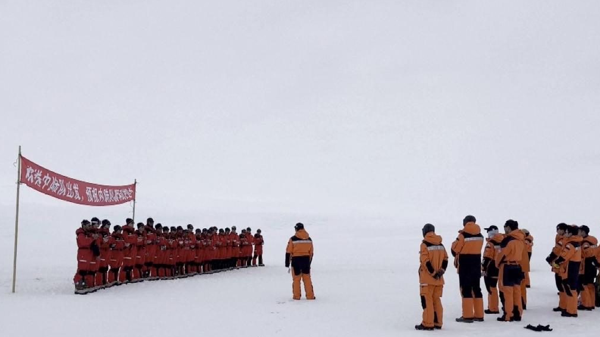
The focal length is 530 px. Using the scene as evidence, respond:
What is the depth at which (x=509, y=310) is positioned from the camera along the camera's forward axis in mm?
9314

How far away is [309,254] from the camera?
12.2 m

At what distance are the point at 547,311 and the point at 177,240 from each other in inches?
437

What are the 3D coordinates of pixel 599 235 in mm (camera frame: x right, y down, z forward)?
(32883, 7391, 56886)

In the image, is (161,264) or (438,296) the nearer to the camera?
(438,296)

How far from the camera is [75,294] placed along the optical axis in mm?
12135

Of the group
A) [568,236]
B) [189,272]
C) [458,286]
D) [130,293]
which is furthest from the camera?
[189,272]

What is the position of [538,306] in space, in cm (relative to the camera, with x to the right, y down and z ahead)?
(511, 296, 1106)

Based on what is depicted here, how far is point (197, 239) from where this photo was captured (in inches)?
733

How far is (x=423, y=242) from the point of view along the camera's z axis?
892cm

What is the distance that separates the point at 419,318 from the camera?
962 cm

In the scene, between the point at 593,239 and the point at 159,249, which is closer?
the point at 593,239

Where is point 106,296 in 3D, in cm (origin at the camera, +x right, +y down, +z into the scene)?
(-436, 290, 1205)

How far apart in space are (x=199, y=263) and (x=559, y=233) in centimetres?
1182

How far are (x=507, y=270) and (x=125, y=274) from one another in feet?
34.5

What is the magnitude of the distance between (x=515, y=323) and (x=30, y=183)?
39.0 ft

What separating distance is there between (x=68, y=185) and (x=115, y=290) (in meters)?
4.28

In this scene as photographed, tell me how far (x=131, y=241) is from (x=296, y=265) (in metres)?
5.35

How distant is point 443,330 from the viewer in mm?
8494

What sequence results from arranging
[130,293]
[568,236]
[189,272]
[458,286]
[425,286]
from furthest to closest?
[189,272] → [458,286] → [130,293] → [568,236] → [425,286]

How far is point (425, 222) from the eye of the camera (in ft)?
217

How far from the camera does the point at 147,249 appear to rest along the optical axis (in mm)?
15865
